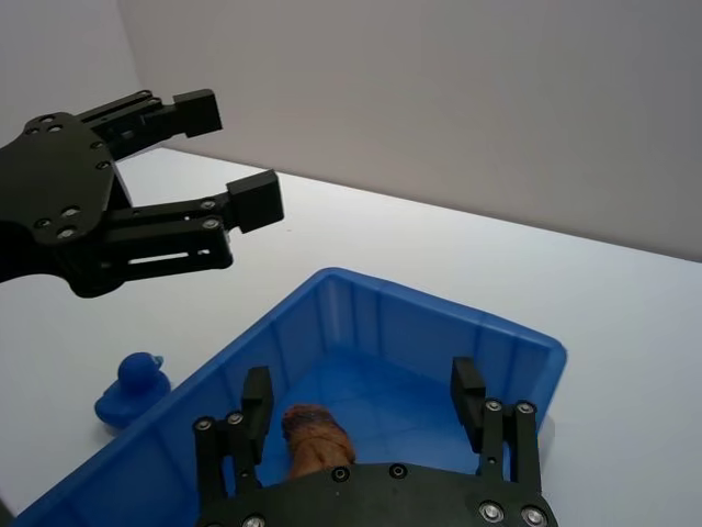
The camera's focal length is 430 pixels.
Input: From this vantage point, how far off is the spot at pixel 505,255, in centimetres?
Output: 44.9
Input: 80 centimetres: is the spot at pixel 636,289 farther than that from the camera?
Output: no
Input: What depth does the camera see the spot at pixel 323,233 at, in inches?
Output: 20.4
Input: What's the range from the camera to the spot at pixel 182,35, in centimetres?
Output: 64.3
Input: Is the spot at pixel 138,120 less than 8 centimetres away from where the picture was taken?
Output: no
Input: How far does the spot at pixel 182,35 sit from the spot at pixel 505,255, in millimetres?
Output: 565
